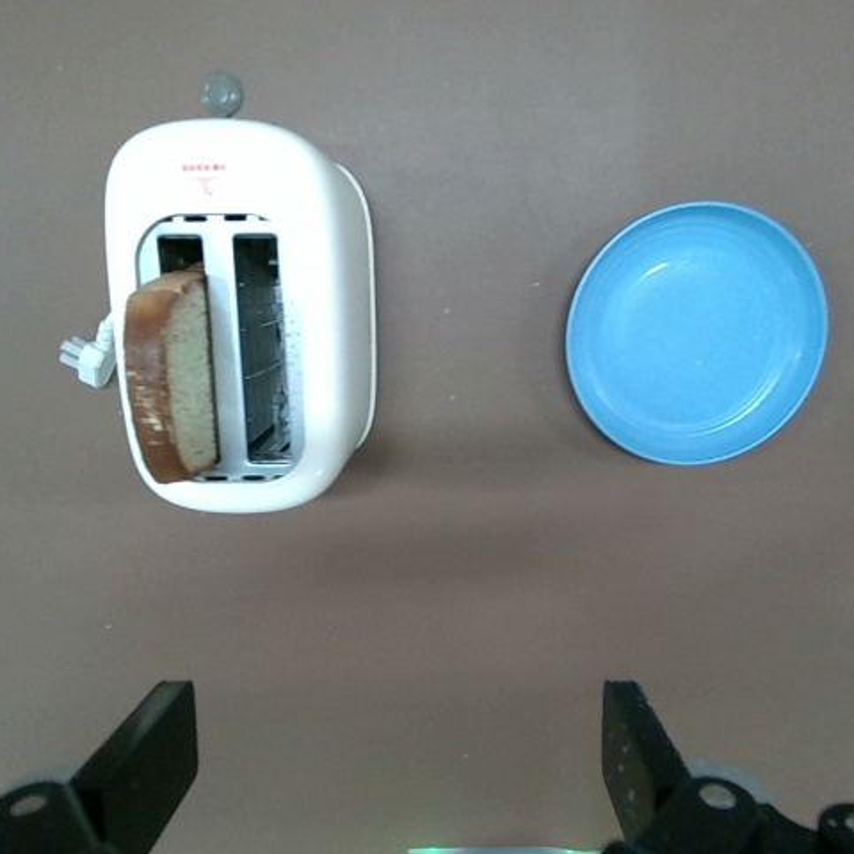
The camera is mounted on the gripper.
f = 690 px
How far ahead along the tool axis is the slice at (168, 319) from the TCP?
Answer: 172 millimetres.
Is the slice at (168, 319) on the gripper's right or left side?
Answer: Left.
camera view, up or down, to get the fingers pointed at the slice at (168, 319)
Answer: Up.
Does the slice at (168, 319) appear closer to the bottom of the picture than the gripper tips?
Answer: No.
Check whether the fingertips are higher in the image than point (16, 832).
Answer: Yes.
